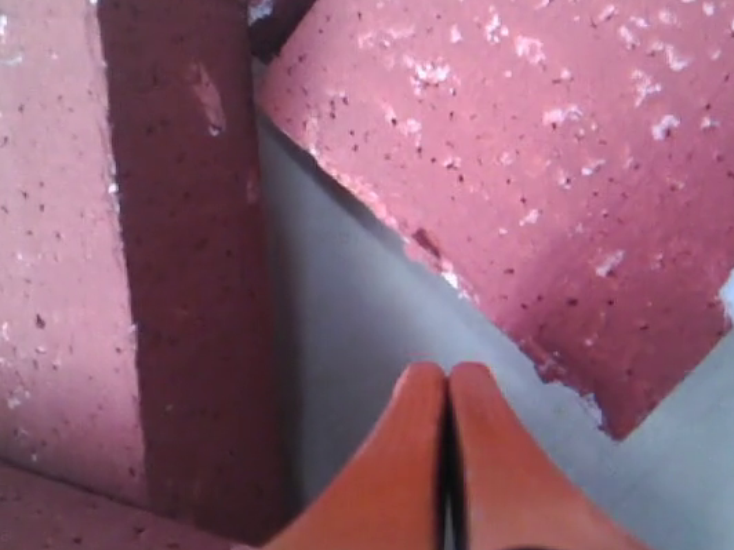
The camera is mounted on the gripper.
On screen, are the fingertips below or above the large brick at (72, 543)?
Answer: Above.
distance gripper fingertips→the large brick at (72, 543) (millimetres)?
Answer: Approx. 70 millimeters.
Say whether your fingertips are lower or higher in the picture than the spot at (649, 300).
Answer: Lower.
